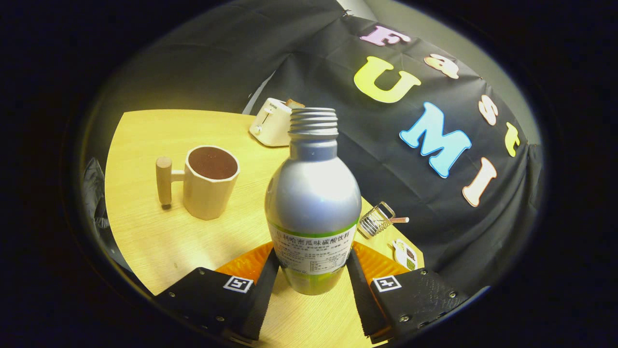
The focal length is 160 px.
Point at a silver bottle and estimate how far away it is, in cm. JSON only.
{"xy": [312, 204], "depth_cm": 7.7}
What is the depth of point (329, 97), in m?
0.724
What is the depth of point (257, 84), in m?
0.839
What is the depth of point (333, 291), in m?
0.195
